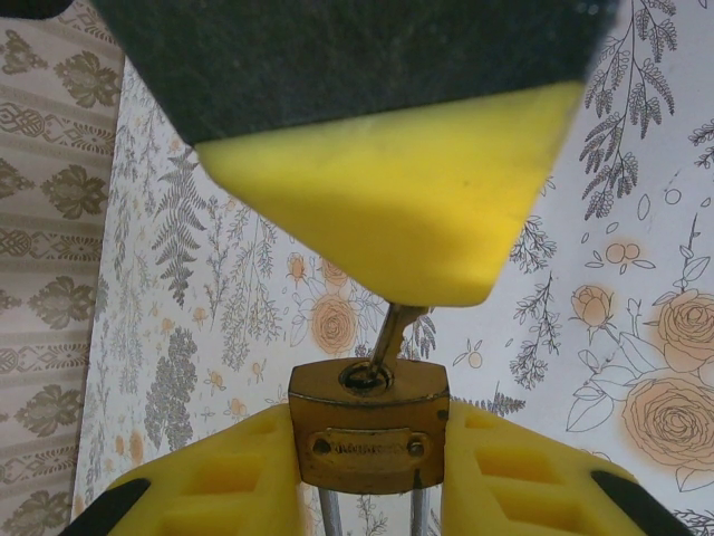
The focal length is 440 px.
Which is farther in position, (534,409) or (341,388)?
(534,409)

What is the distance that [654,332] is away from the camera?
0.188 metres

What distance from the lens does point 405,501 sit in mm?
258

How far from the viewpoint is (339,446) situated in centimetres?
7.9

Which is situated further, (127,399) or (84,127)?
(84,127)

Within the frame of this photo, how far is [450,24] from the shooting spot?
31 millimetres

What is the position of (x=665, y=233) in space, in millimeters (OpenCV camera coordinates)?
(133, -15, 187)

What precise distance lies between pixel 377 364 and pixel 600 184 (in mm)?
174

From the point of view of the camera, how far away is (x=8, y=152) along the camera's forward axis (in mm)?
490

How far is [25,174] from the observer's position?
1.657ft

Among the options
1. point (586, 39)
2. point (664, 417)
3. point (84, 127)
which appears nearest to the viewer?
point (586, 39)

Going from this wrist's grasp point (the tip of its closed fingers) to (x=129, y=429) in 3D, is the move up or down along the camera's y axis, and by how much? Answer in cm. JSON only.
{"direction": "down", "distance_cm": 14.1}

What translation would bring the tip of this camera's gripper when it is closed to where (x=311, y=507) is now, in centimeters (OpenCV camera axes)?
(-3.6, 13.2, 20.6)

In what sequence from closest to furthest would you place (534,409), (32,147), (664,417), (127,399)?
(664,417) → (534,409) → (127,399) → (32,147)

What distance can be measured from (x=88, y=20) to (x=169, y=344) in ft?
1.385

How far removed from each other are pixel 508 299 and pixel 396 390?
16.6cm

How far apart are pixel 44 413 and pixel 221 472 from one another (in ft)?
2.078

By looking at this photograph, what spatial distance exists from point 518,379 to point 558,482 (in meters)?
0.170

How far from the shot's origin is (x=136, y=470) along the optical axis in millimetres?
68

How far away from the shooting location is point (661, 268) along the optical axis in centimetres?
18.7

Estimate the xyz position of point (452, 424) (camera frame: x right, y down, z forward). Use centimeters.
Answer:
(1.7, 2.9, 8.0)

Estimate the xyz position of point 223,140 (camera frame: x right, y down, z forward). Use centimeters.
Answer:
(-1.3, -1.2, 4.1)

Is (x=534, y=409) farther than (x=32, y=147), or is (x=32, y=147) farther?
(x=32, y=147)

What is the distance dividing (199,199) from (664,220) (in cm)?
36.6

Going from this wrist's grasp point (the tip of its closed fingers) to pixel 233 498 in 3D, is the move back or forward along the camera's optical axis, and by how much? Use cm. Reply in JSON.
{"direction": "back", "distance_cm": 3.4}

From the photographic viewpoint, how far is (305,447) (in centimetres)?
8.1

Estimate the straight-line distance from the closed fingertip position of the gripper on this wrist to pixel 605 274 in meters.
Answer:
0.158
